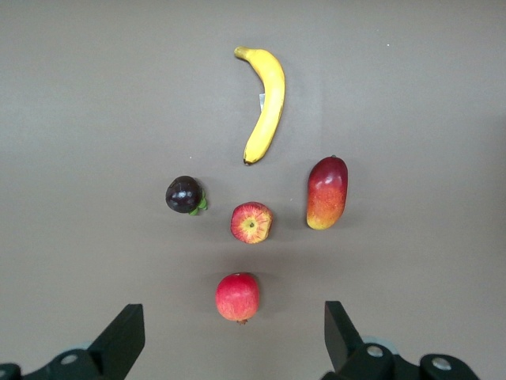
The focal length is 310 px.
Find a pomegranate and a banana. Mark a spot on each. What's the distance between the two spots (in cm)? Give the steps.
Pomegranate: pixel (238, 293), depth ≈ 50.0 cm
Banana: pixel (266, 65), depth ≈ 46.9 cm
Difference across the image ≈ 36.2 cm
Depth difference = 50.0 − 46.9 = 3.1 cm
Distance = √(difference across the image² + depth difference²) = √(36.2² + 3.1²) = 36.3 cm
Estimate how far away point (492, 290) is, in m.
0.532
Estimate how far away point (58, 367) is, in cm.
9.9
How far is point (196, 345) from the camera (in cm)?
58.7
